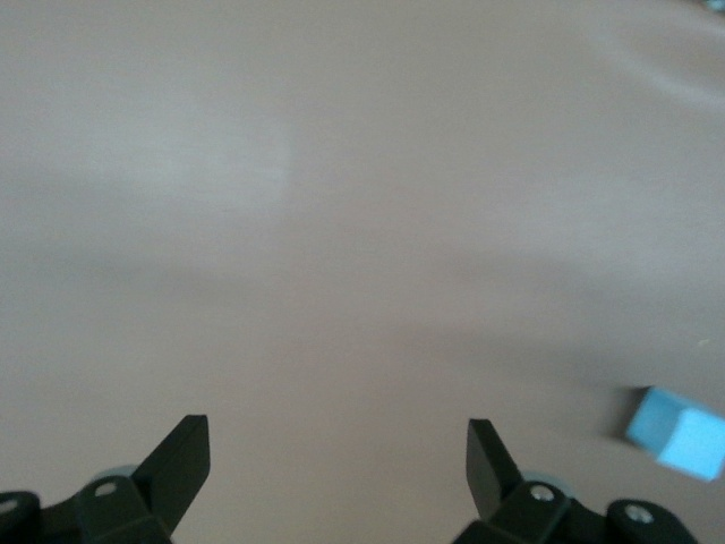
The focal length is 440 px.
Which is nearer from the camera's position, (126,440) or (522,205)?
(522,205)

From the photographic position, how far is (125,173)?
1.595ft

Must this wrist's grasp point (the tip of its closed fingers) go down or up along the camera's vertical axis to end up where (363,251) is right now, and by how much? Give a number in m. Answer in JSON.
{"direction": "up", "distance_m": 0.091}

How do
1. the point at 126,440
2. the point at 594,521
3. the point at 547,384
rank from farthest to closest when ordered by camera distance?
the point at 126,440
the point at 547,384
the point at 594,521

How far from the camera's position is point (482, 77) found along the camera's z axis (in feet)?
1.496

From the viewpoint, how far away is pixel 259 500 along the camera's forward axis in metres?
0.528

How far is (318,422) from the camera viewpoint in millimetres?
512

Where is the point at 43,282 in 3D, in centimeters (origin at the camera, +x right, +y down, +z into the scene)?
(-37.5, 0.7, 50.6)

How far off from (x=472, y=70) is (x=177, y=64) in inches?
12.41

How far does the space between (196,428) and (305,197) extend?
1.203 feet

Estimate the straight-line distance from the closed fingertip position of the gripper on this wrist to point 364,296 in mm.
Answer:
329

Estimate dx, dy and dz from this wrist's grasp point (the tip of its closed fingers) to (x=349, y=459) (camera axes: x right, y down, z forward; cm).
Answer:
(-0.9, 15.3, 35.1)

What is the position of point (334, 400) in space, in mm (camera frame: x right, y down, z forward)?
(-36, 143, 507)

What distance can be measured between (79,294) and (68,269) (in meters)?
0.031

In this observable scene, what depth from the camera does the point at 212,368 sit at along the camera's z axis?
1.672 feet

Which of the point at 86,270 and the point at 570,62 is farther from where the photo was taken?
the point at 86,270

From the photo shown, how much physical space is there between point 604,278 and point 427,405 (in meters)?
0.240

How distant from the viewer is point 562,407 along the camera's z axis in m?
0.496

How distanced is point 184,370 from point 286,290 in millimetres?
155

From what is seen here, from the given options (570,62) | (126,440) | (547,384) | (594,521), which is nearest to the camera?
(594,521)

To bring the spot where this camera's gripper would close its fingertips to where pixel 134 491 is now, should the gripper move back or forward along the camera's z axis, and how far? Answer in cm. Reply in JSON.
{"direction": "back", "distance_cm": 5.8}

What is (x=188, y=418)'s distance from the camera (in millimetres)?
146

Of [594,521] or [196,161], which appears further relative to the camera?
[196,161]

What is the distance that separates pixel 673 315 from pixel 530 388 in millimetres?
173

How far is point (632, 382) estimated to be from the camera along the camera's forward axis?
48.8 centimetres

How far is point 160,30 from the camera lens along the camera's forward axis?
46.5 centimetres

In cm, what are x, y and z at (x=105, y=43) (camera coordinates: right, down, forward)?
(-28.1, -25.2, 46.9)
